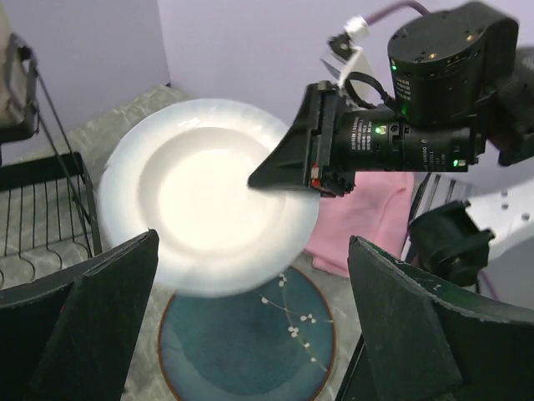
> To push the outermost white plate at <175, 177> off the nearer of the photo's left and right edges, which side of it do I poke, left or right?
Right.
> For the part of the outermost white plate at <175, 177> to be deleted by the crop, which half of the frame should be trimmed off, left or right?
Left.
